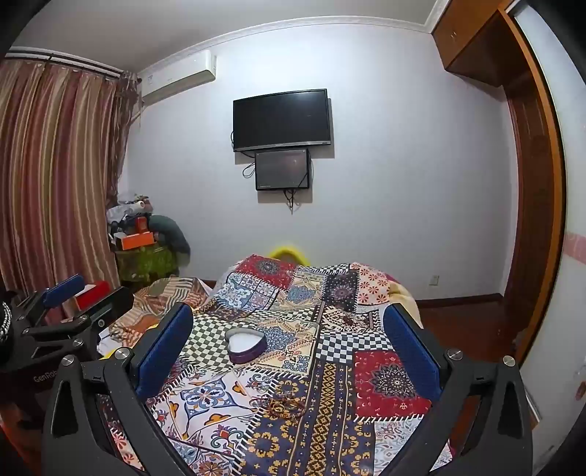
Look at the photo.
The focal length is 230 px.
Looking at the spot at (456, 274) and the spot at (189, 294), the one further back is the spot at (456, 274).
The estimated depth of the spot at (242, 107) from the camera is 1.51 metres.
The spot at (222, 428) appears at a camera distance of 0.23 metres.
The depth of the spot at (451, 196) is 1.38 metres.
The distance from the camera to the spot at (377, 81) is 1.31 metres.
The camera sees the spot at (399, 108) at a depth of 1.33 metres.
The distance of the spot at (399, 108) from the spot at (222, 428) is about 1.93 metres.
